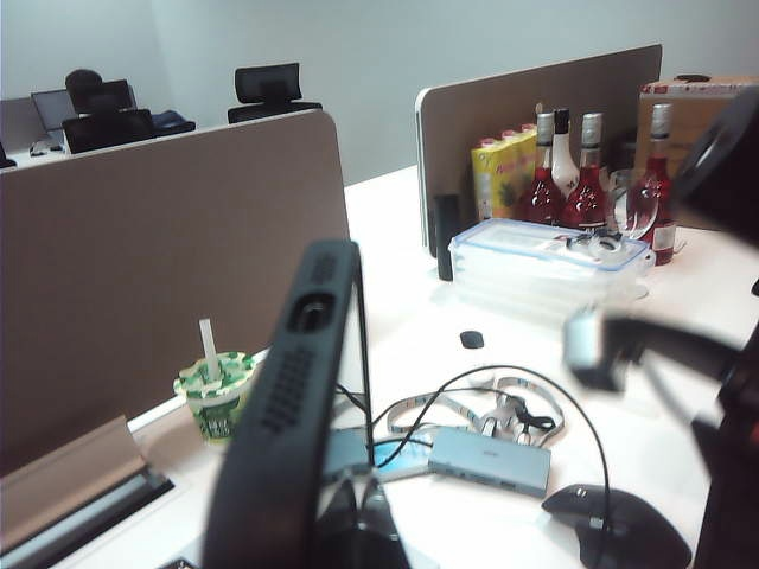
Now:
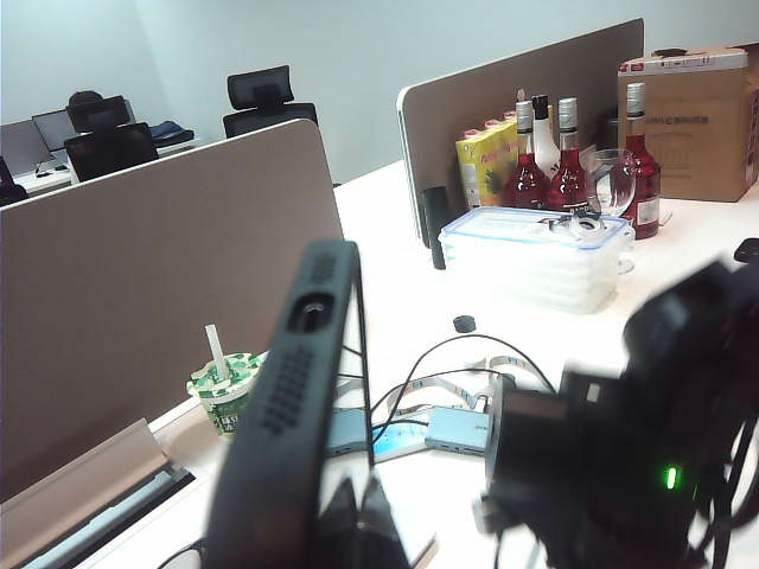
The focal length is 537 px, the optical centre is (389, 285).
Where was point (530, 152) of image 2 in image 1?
[548, 166]
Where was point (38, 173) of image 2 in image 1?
[32, 152]
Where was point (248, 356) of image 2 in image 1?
[242, 356]
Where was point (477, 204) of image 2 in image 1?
[488, 216]
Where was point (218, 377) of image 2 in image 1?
[209, 377]
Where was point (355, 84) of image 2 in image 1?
[364, 88]
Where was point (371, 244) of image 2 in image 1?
[376, 250]
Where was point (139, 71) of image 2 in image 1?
[145, 58]
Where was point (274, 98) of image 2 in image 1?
[281, 96]
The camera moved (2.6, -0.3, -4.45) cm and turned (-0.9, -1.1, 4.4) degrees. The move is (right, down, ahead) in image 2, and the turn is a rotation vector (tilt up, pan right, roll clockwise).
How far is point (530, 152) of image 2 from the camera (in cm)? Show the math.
In image 1: (548, 166)
Lens distortion: small
Corrected for the turn = (548, 166) rotated by (0.9, 1.1, -4.4) degrees = (550, 144)
Shift in x = 550 - 530 = 20 px
Pixels from centre = 550 - 389 = 161 px
Depth = (focal length * move right - pixels from centre * move ahead) / shift = (537 * 2.6 - 161 * (-4.45)) / 20 = (1396.2 - (-716.45)) / 20 = 2112.65 / 20 = 105.6 cm
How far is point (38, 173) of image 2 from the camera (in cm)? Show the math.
In image 1: (32, 152)
Lens distortion: small
Corrected for the turn = (32, 152) rotated by (0.9, 1.1, -4.4) degrees = (36, 172)
Shift in x = 36 - 38 = -2 px, too small to triangulate
Estimated depth ~ 360.7 cm
